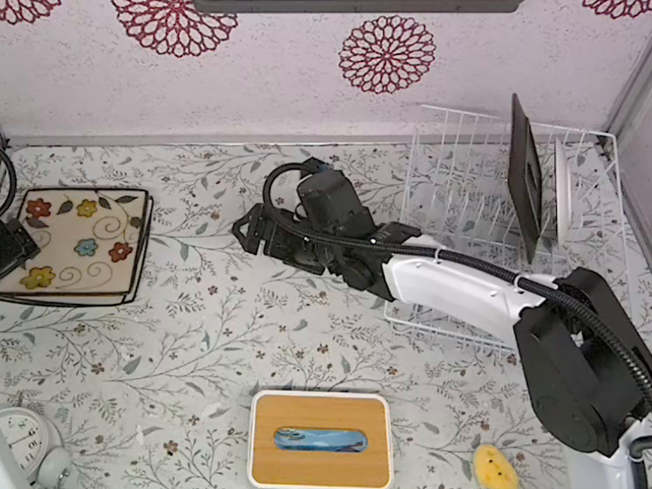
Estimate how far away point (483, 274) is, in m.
0.604
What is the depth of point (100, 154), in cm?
121.0
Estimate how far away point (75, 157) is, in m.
1.211
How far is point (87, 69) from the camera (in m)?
1.145
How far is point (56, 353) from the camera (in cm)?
96.0
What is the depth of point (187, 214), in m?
1.123
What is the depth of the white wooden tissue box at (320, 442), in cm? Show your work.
Edge pixels: (247, 442), (394, 442)
Actual size ≈ 18.5 cm
Apparent size = 394 − 247 = 147 px
Focal length ≈ 650 px
Distance from the camera = focal length × actual size / apparent size = 650 × 18.5 / 147 = 81.8 cm
